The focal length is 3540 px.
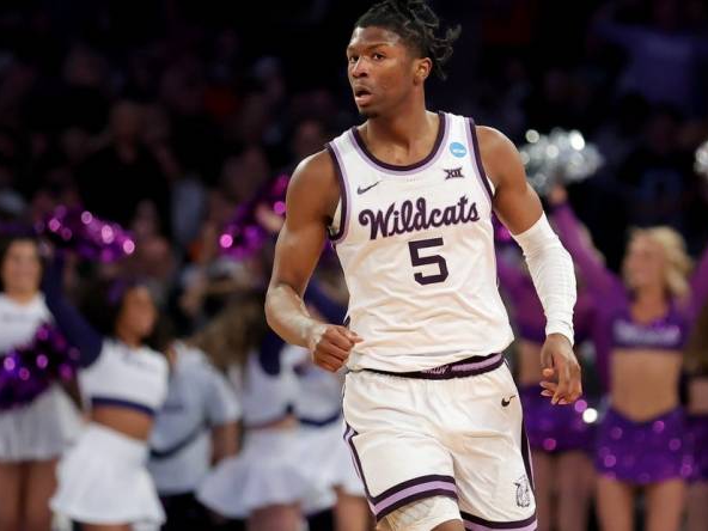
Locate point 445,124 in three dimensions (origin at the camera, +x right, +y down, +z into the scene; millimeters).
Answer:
(268, -412, 10396)

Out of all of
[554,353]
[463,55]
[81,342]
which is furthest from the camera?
[463,55]

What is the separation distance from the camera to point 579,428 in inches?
724

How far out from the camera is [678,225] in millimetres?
21560

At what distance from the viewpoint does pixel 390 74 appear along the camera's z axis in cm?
1009

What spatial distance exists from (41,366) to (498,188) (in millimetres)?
8002

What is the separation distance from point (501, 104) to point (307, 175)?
13.1 meters

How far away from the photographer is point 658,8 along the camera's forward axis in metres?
22.8

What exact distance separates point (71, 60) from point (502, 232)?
8.13m

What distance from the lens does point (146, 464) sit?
20122 millimetres

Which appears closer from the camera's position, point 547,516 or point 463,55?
point 547,516

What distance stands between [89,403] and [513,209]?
804 centimetres

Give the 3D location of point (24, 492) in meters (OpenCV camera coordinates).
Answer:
(-1.70, 1.17, 18.31)

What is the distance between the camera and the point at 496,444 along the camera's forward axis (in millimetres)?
10028

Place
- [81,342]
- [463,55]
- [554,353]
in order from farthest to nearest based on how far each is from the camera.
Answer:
[463,55]
[81,342]
[554,353]

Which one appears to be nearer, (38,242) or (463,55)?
(38,242)

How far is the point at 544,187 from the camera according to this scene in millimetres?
17679

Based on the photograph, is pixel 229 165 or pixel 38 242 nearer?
pixel 38 242

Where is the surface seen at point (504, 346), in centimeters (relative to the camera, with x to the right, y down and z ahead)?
(43, 23, 1027)

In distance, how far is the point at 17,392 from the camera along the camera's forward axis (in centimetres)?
1813

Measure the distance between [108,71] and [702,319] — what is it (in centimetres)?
826

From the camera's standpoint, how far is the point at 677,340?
17251mm

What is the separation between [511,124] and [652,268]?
5.48 metres
